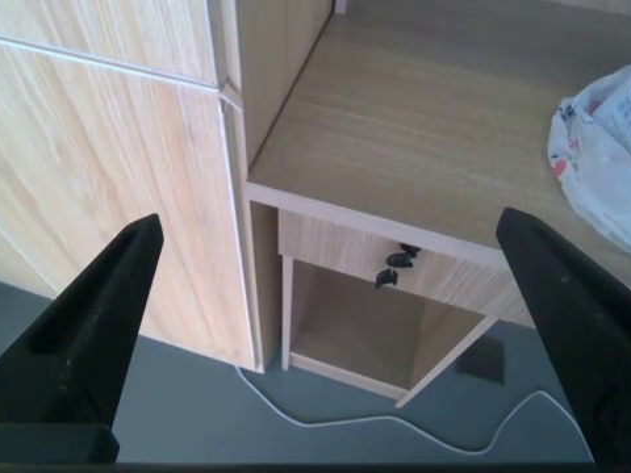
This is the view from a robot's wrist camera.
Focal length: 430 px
Relative to the camera, is the point at x=448, y=171 farther off than the point at x=572, y=379? Answer yes or no. -> Yes
The point at x=430, y=38 is how far from the camera (inches)? -> I'd say 23.1 inches.
The point at x=540, y=418 closer than the point at x=346, y=237? Answer yes or no. -> No
The point at x=245, y=25 closer than the point at x=448, y=101? Answer yes or no. -> Yes
